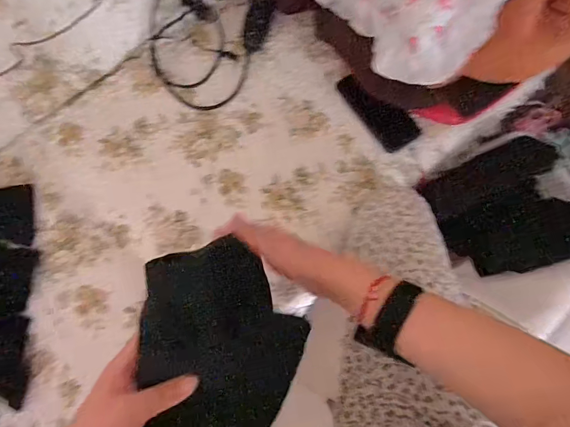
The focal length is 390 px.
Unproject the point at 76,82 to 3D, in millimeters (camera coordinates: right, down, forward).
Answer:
(-356, -224, 662)

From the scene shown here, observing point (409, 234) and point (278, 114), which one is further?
point (278, 114)

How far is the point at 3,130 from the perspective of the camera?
63.8 cm

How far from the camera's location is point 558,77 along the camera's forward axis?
1.105m

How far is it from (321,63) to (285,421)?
721 mm

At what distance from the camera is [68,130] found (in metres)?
0.663

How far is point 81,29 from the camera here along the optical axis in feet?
2.026

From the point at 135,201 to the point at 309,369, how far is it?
51.2 centimetres

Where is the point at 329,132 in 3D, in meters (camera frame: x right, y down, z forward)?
(0.077, -0.142, 0.682)

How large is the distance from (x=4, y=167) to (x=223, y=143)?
357mm

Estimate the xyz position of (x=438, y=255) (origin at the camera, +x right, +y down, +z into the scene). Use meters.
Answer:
(0.201, 0.055, 0.511)

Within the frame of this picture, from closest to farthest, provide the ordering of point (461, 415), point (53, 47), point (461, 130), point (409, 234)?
1. point (461, 415)
2. point (409, 234)
3. point (53, 47)
4. point (461, 130)

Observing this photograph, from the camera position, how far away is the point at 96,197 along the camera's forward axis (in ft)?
2.072

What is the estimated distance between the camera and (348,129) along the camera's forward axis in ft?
2.237

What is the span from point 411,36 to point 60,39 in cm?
53.4

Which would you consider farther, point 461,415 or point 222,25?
point 222,25

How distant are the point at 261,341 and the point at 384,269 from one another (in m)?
0.216

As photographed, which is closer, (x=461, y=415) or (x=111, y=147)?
(x=461, y=415)

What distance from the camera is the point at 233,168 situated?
2.144 feet

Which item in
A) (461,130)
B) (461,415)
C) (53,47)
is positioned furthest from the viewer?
(461,130)

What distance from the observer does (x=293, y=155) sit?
2.174 ft

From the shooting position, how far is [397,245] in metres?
0.514

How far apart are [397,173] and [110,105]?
0.513 meters
